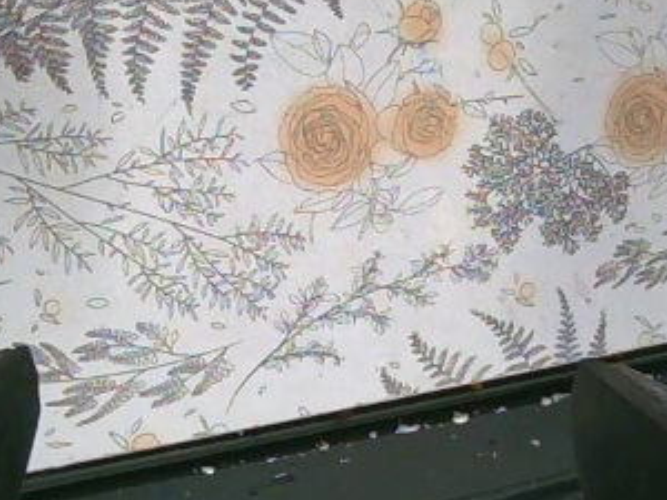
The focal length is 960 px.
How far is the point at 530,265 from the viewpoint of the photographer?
0.415 m

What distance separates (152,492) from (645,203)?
24.8 centimetres

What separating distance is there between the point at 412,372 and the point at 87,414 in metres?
0.135

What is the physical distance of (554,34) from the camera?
39.5 centimetres

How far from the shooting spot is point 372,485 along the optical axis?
41.0 centimetres

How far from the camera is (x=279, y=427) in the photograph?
1.294 feet

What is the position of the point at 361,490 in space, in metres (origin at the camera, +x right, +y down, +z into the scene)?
(0.012, 0.103, 0.408)

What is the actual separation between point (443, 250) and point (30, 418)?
0.266 metres

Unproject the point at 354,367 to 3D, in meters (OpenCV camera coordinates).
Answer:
(0.008, 0.049, 0.395)

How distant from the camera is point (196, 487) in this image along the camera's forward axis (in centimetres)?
38.0

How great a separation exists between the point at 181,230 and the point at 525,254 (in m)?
0.151

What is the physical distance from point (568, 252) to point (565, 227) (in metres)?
0.011

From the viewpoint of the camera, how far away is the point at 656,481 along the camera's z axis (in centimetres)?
11.5

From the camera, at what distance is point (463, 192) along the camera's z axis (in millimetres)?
396

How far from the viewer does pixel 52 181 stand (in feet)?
1.097

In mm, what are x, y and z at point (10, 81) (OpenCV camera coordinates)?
(-110, -57, 322)

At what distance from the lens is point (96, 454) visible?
14.28 inches

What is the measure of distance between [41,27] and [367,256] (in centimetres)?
15.1
